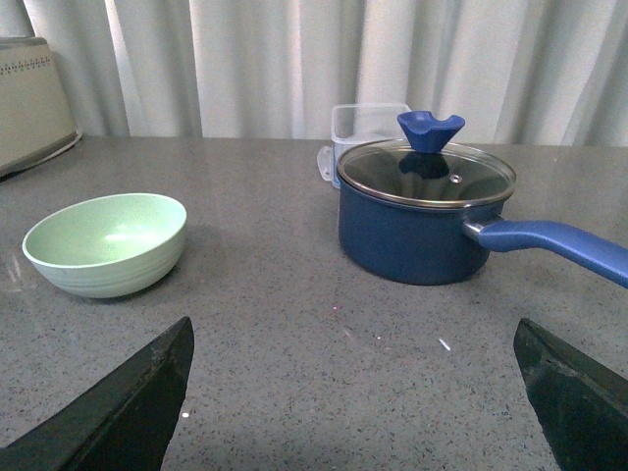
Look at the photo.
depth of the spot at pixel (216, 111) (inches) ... 30
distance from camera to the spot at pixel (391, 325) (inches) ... 13
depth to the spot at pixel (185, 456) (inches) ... 9
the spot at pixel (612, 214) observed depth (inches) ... 20
